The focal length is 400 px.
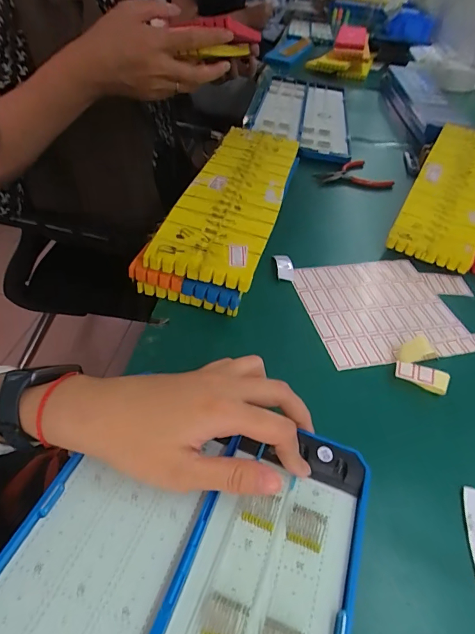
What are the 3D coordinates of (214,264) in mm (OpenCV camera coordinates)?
(-20, -45, 347)

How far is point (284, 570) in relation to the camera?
0.724 ft

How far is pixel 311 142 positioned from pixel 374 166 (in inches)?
4.42

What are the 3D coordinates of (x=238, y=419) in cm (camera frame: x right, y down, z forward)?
(0.1, 5.8, 22.8)

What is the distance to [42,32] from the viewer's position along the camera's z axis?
0.731m

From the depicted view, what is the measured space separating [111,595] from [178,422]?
91 mm

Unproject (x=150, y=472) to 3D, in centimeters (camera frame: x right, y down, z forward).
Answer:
(-4.8, 8.6, 22.2)

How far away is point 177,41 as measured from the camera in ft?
1.402

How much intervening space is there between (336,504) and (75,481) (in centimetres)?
16.0

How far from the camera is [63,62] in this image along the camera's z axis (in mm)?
437

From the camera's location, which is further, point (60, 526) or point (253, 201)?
point (253, 201)

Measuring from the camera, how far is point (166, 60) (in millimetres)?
448

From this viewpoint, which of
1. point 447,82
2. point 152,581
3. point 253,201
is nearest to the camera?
point 152,581

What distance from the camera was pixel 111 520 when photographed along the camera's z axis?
22.8 centimetres

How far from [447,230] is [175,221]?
1.050ft

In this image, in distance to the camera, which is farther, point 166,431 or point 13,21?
point 13,21

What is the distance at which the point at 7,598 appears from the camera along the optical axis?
0.195 metres

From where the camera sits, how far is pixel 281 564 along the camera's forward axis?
8.75 inches

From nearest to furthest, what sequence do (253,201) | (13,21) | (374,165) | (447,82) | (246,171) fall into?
(253,201) → (246,171) → (13,21) → (374,165) → (447,82)

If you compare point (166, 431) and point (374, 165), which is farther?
point (374, 165)

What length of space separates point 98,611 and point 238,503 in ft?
0.290

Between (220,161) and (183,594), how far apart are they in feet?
1.453

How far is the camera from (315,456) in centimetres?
26.5
